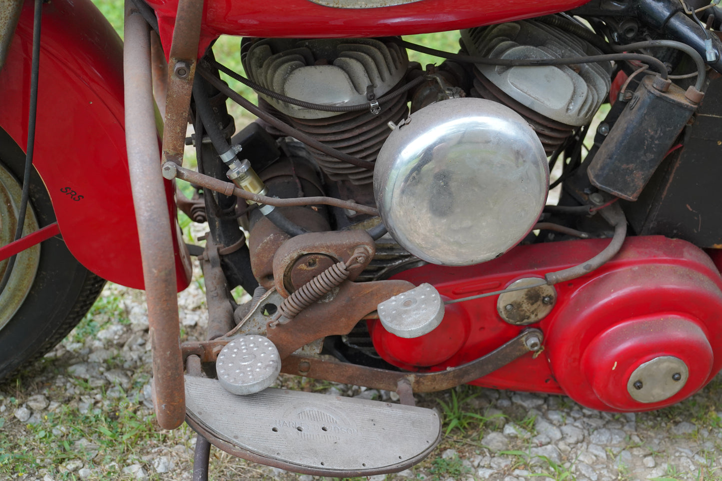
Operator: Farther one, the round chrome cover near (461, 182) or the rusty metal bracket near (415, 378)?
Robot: the rusty metal bracket
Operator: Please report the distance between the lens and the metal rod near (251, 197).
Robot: 105.9 cm
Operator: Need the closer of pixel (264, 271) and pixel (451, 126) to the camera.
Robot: pixel (451, 126)
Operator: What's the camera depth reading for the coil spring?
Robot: 109.6 cm
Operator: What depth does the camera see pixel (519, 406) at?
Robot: 134.5 cm
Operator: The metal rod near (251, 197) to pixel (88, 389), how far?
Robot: 46.3 cm
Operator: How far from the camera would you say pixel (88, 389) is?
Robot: 134.8 cm
